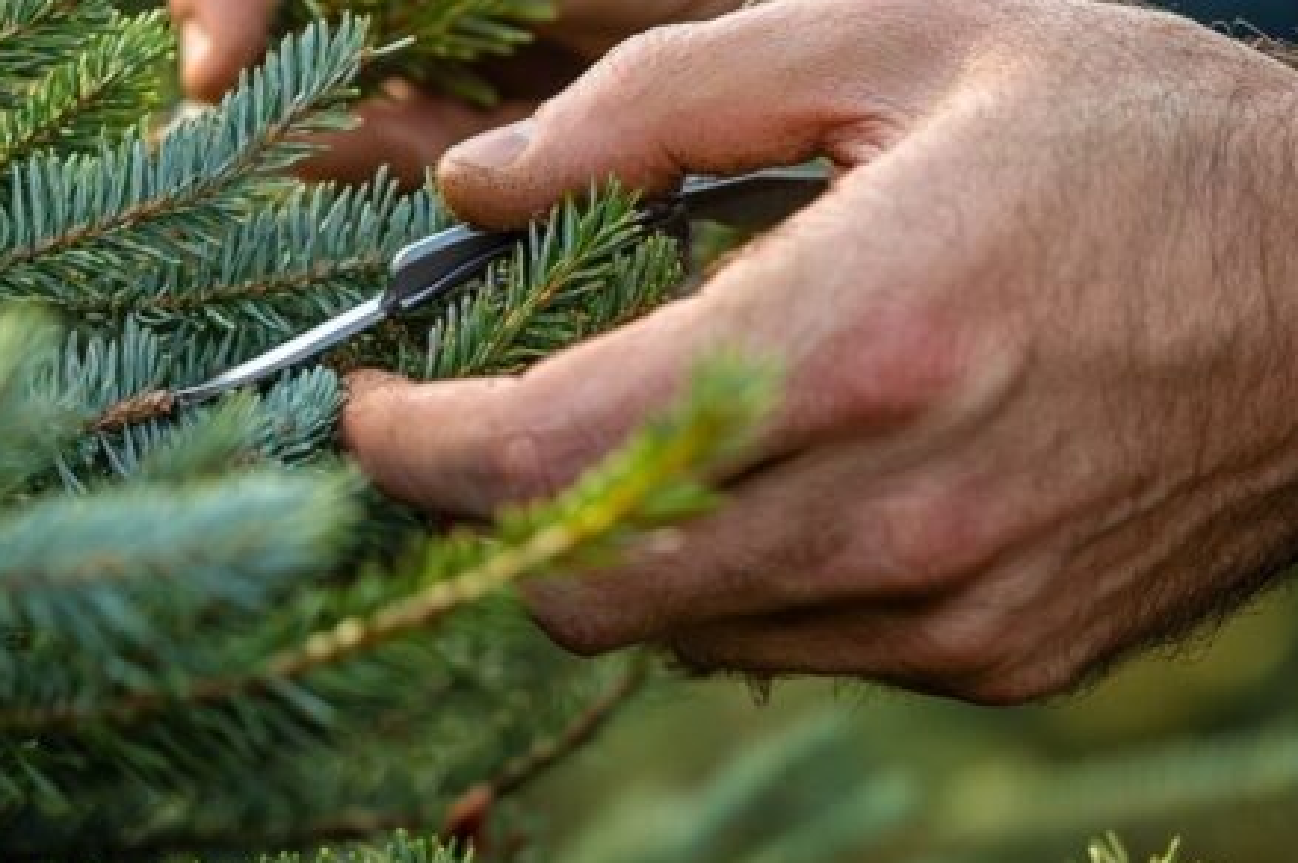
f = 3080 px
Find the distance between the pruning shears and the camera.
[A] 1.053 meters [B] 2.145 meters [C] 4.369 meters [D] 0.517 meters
[D] 0.517 meters
